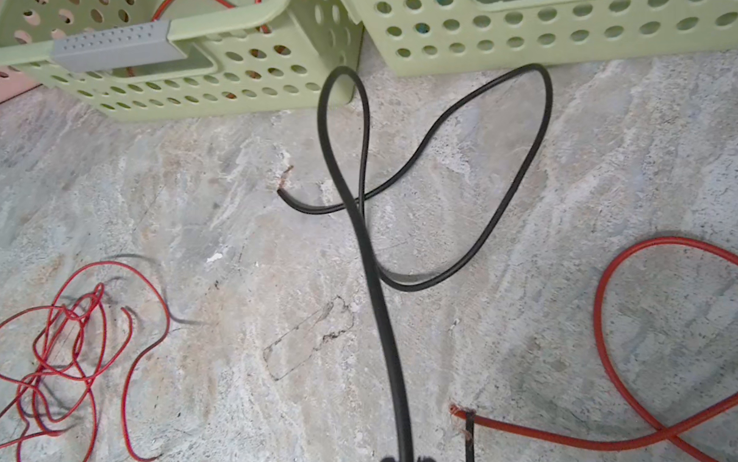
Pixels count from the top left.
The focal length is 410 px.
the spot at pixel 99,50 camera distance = 22.1 centimeters
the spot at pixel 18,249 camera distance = 33.7 centimeters
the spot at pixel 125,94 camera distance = 28.7 centimeters
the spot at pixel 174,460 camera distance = 23.1 centimeters
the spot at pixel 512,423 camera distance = 17.2 centimeters
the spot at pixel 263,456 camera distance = 21.1 centimeters
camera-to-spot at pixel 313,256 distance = 23.7 centimeters
